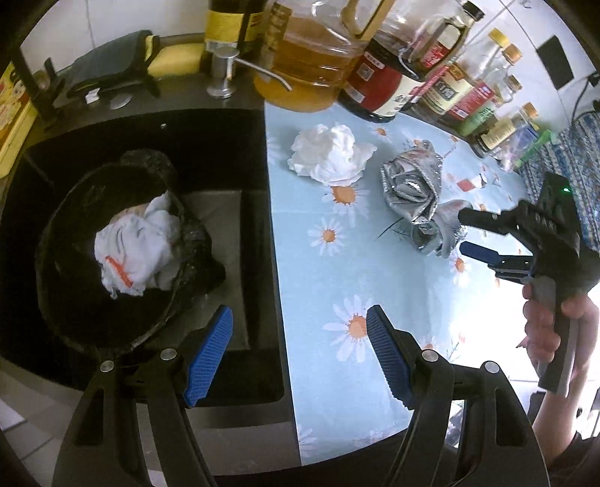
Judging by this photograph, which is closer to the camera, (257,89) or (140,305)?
(257,89)

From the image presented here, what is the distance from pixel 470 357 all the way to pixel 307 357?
0.834 ft

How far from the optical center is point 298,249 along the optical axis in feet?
0.67

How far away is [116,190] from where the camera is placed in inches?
10.02

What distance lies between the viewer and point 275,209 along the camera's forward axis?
205 mm

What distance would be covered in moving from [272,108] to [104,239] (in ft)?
0.89

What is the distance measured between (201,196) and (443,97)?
0.45 meters

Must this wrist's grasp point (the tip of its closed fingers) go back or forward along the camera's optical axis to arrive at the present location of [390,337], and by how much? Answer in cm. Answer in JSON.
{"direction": "back", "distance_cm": 4.5}

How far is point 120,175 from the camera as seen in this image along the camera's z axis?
23.3 cm

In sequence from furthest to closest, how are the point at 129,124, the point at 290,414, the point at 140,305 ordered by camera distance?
the point at 140,305 → the point at 129,124 → the point at 290,414

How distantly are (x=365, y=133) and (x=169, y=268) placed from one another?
1.053 feet

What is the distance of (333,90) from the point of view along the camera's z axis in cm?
22.9

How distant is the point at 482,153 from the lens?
36.7 cm

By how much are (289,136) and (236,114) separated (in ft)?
0.24

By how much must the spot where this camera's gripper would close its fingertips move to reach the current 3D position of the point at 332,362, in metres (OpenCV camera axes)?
(0.028, 0.066, 0.059)

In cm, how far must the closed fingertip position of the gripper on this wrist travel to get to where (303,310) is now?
6.4

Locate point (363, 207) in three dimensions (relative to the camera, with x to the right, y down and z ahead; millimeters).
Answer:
(66, -45, 238)

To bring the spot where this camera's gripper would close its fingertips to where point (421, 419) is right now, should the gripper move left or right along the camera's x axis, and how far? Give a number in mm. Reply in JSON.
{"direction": "right", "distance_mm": 33}

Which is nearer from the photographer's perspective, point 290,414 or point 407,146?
point 290,414

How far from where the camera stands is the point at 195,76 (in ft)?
0.72

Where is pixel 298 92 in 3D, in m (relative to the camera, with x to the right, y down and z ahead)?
(-0.003, -0.175, 0.215)

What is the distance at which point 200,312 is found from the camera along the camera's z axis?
33.0 centimetres

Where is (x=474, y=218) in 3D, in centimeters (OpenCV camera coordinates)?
(16.4, -3.0, 17.3)

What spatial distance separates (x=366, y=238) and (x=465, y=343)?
0.709 feet

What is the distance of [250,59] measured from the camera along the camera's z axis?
211mm

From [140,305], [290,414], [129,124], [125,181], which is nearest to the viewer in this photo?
[290,414]

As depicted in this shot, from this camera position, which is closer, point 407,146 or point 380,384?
point 380,384
